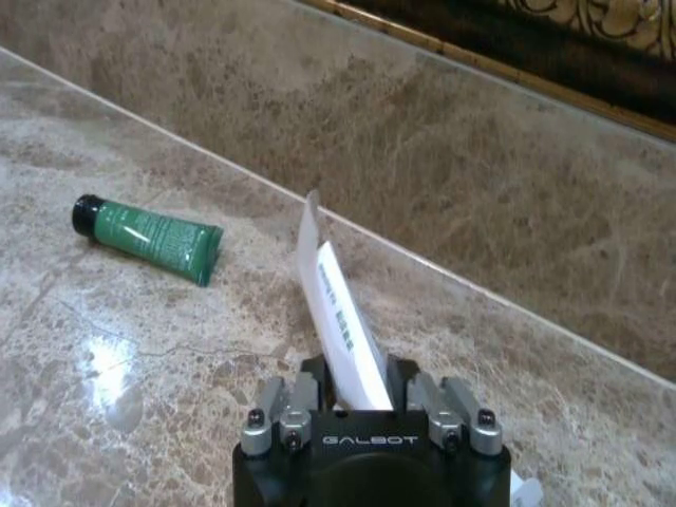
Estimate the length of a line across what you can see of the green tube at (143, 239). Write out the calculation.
True span ~ 10.2 cm
Endpoints: (72, 221), (217, 258)
Span in the image = sqrt((217 - 72)**2 + (258 - 221)**2) = 150 px
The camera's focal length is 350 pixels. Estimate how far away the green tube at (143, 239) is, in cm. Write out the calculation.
Depth = focal length * true span / span in the image = 350 * 10.2 / 150 = 23.8 cm
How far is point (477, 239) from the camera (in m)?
0.273
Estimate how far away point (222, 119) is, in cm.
31.9
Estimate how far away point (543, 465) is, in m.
0.213
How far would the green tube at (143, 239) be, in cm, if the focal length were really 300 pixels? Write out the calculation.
Depth = focal length * true span / span in the image = 300 * 10.2 / 150 = 20.4 cm
